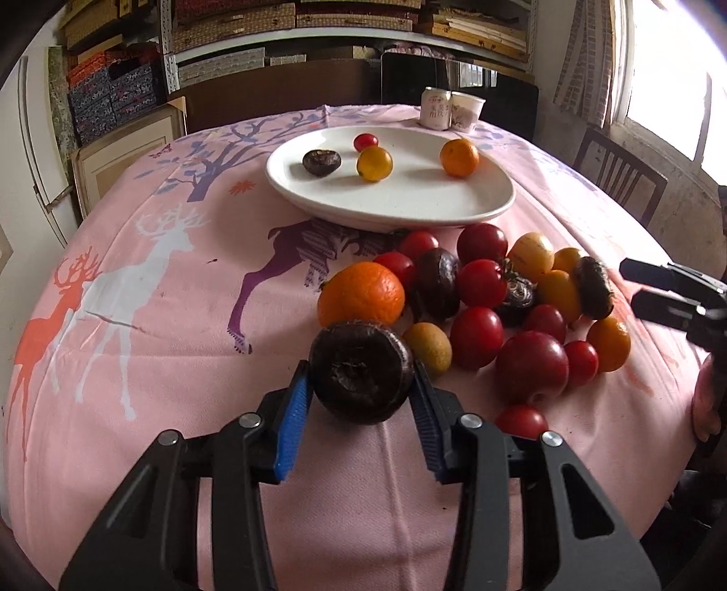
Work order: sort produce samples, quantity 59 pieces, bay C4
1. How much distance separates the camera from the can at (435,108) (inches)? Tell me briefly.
About 17.8 inches.
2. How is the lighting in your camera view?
Daylight from the window at the right lights the scene, and the window itself is overexposed.
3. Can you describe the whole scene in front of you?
I'm looking at a table covered with a pink cloth printed with deer and trees, with a pile of red, orange, yellow and dark fruit-like items on it and a white plate holding a few more. A black gripper is in the foreground at a dark round item, and another black gripper reaches in from the right. Behind the table are shelves with boxes and baskets, a chair and a bright window.
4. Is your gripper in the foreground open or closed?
Partly open, around a dark round item
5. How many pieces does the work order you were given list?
59 pieces
